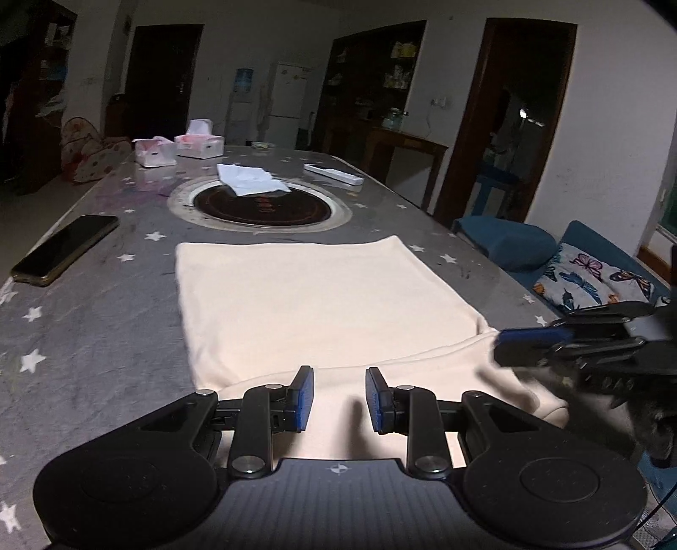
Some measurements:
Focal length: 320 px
Does point (361, 45) appear closer to the camera than point (493, 220) in this picture? (Y/N)
N
Does point (289, 61) appear closer to the camera than point (225, 249) in this picture? (Y/N)
N
Does point (349, 277) appear closer to the camera than point (303, 78) in this picture? (Y/N)
Y
Find the depth of point (121, 210). I need it in metres. Digits only.
0.38
What's the spatial distance between point (289, 61) and point (361, 45) in metres? Digits only.
1.16
Measure the straight-line distance from point (349, 277) to point (303, 78). I need it in metres. Digits only.
4.65
distance point (121, 210) and point (225, 249)
I need it in metres. Digits only.
0.24
